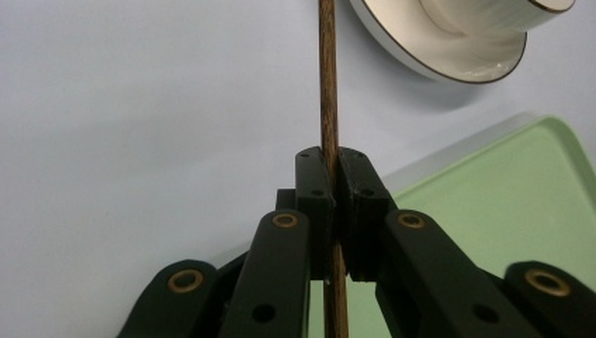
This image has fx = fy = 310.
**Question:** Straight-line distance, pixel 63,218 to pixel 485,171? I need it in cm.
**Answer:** 27.2 cm

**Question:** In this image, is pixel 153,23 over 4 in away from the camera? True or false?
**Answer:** True

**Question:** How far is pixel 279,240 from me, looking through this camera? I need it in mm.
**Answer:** 67 mm

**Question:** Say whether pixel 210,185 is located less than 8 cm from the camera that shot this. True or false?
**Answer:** False

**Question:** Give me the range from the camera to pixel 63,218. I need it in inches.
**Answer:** 5.3 in

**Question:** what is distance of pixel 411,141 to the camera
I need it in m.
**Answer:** 0.220 m

